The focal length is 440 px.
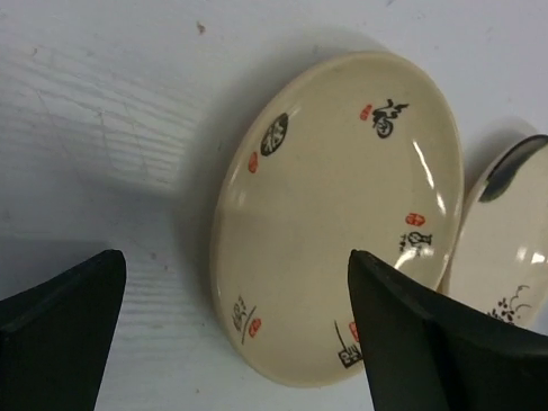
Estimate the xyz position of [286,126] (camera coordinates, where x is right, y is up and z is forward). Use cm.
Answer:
(0.4, 2.8, 15.8)

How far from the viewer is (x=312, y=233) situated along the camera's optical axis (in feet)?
0.59

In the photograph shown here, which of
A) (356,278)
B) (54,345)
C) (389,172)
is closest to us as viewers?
(54,345)

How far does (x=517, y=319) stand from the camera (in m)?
0.32

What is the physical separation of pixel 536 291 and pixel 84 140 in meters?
0.32

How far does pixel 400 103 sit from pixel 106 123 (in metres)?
0.12

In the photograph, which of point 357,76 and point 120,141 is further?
point 357,76

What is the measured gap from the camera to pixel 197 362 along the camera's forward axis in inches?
6.41

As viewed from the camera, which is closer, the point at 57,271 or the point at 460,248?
the point at 57,271

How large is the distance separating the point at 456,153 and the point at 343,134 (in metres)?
0.07

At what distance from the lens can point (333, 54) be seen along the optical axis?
16.7 cm

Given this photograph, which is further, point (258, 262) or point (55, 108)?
point (258, 262)

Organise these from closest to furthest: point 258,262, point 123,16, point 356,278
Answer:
point 123,16 → point 356,278 → point 258,262

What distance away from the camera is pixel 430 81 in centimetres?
18.7

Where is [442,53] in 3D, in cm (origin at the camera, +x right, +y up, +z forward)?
(7.7, 6.9, 20.4)

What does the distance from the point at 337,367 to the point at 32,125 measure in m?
0.16

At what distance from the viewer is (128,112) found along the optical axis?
127 millimetres

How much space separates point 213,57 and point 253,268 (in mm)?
77

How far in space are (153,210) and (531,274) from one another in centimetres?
28.4

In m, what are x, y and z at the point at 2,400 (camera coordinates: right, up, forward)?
(-0.049, -0.035, 0.076)

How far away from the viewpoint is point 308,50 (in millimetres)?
160

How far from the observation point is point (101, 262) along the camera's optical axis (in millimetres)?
127

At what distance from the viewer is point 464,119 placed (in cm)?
22.6
